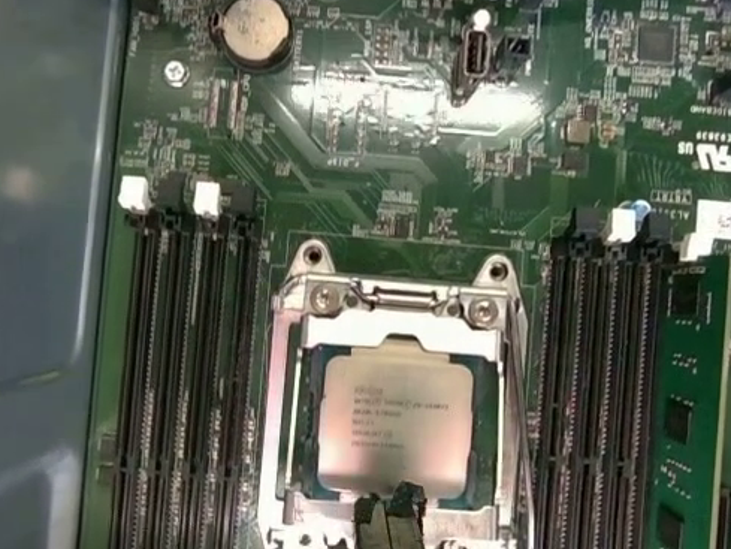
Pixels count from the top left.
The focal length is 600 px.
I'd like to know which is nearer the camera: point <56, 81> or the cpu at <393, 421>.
Point <56, 81>
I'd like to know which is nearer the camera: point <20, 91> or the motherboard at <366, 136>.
Point <20, 91>
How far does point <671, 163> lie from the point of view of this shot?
18.5 centimeters
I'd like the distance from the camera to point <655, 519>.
17.1 centimeters
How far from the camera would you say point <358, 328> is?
17.3 centimeters
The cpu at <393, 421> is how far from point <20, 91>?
12.6 centimeters
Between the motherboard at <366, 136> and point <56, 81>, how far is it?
8.6 centimeters
